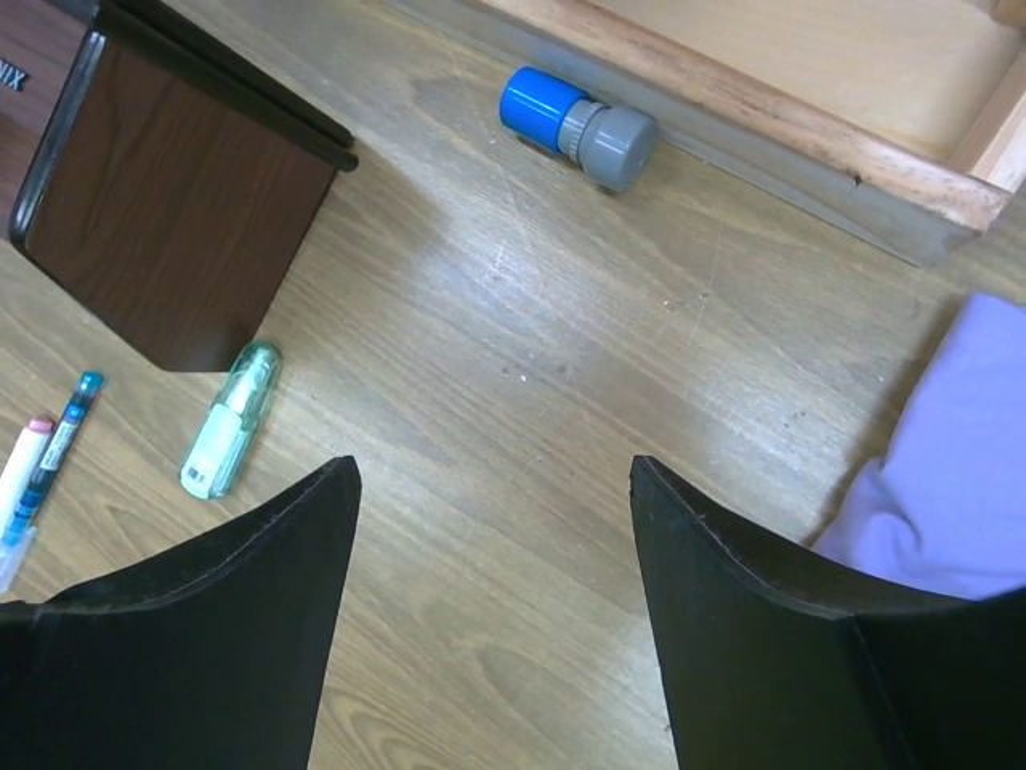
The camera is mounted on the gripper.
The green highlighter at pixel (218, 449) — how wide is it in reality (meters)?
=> 0.025 meters wide.
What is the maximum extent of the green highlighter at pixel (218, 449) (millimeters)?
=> Estimated 86 millimeters.
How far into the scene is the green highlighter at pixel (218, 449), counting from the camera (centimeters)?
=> That's 31.6 centimeters.
